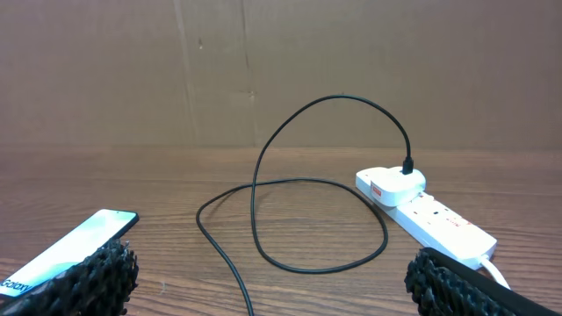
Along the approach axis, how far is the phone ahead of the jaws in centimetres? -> approx. 26.1 cm
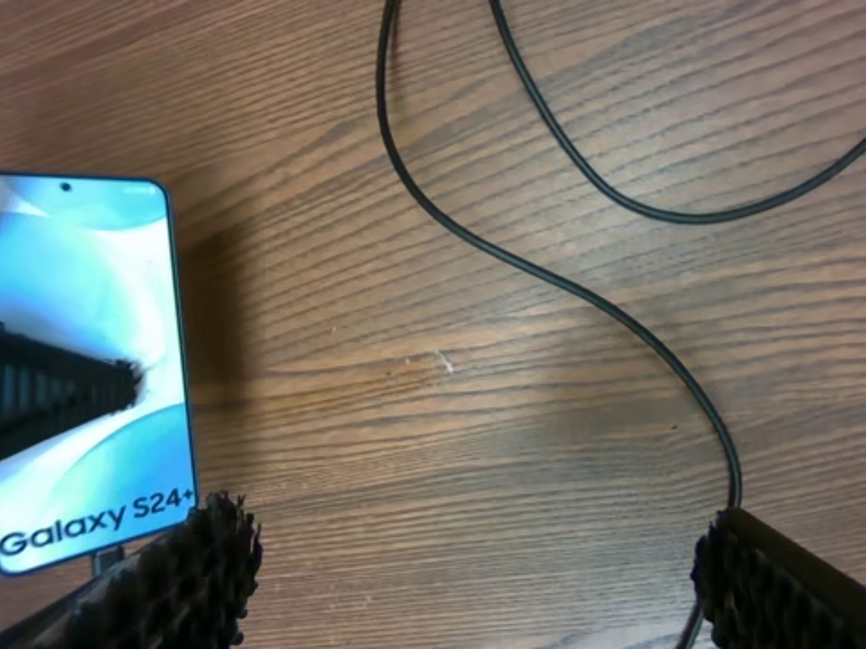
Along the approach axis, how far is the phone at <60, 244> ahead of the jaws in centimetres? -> approx. 15.1 cm
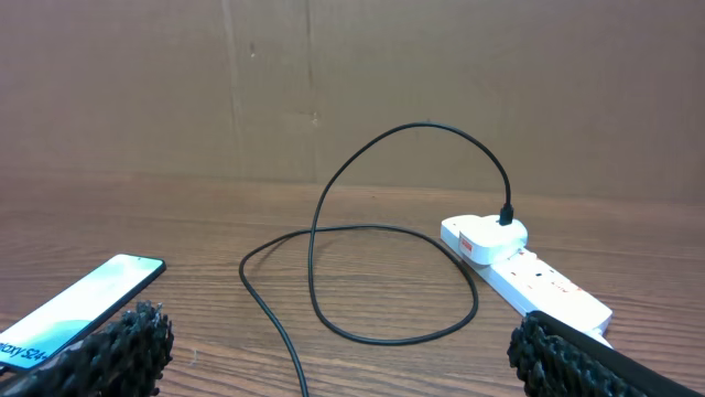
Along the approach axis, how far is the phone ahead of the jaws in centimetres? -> approx. 20.4 cm
